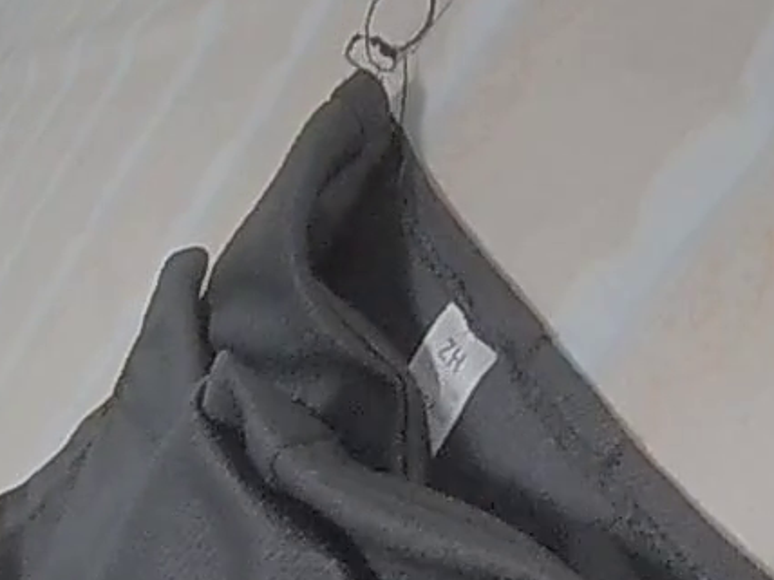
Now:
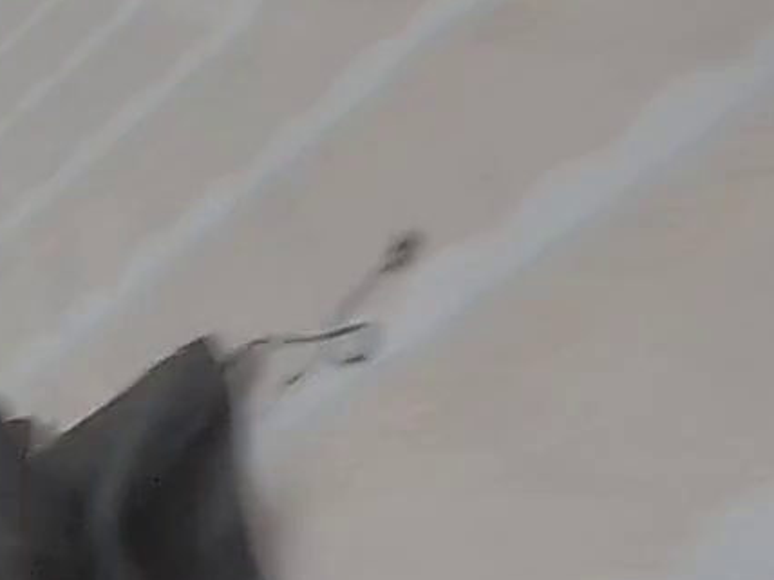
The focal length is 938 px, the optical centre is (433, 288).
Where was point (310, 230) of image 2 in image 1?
hidden
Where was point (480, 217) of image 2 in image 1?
[427, 60]
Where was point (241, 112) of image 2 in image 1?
[226, 90]
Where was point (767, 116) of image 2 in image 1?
out of view
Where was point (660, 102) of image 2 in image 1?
out of view
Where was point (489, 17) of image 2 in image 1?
out of view
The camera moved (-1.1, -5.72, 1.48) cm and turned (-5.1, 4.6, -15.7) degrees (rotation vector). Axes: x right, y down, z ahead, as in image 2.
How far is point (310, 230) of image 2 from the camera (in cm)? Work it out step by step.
In image 1: hidden, so can't triangulate
Estimated depth ≈ 22.5 cm
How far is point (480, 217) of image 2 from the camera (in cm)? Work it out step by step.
In image 1: (427, 60)
Lens distortion: small
Corrected for the turn = (427, 60) rotated by (5.1, -4.6, 15.7) degrees = (427, -33)
Disparity in y = -33 - 217 = -250 px
Pixels from centre = -33 - 288 = -321 px
Depth = (focal length × move down - pixels from centre × move ahead) / disparity = (938 × (-5.72) - (-321) × 1.48) / (-250) = (-5365.36 - (-475.08)) / (-250) = -4890.28 / (-250) = 19.6 cm
